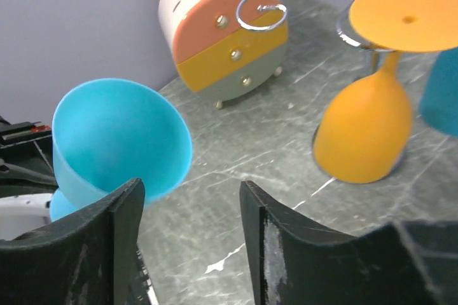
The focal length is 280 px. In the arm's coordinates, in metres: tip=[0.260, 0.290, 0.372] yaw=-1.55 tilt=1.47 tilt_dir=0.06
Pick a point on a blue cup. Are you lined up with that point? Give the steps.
Blue cup: at (123, 138)
Spot straight below the gripper: (286, 283)
Error right in the picture ≈ -0.064 m
Error up in the picture ≈ 0.059 m
Picture right, in the arm's axes = (cos(yaw), sin(yaw)) = (cos(-1.55), sin(-1.55)) = (0.021, -1.000)
Picture up, in the arm's axes = (-sin(yaw), cos(yaw)) = (1.000, 0.021)
Move = error right * picture right + error up * picture up = -0.064 * (0.021, -1.000) + 0.059 * (1.000, 0.021) = (0.058, 0.065) m
New position = tip + move = (0.260, 0.290) + (0.058, 0.065) = (0.318, 0.355) m
Distance to move = sqrt(0.058^2 + 0.065^2) = 0.087 m
Lined up (within 0.02 m)? 0.087 >= 0.02, so no
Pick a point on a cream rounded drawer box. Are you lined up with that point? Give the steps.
Cream rounded drawer box: at (228, 57)
Spot straight below the gripper: (286, 283)
Error right in the picture ≈ -0.028 m
Error up in the picture ≈ 0.387 m
Picture right, in the arm's axes = (cos(yaw), sin(yaw)) = (cos(-1.55), sin(-1.55)) = (0.021, -1.000)
Picture up, in the arm's axes = (-sin(yaw), cos(yaw)) = (1.000, 0.021)
Move = error right * picture right + error up * picture up = -0.028 * (0.021, -1.000) + 0.387 * (1.000, 0.021) = (0.386, 0.036) m
New position = tip + move = (0.260, 0.290) + (0.386, 0.036) = (0.646, 0.326) m
Distance to move = sqrt(0.386^2 + 0.036^2) = 0.388 m
Lined up (within 0.02 m)? 0.388 >= 0.02, so no
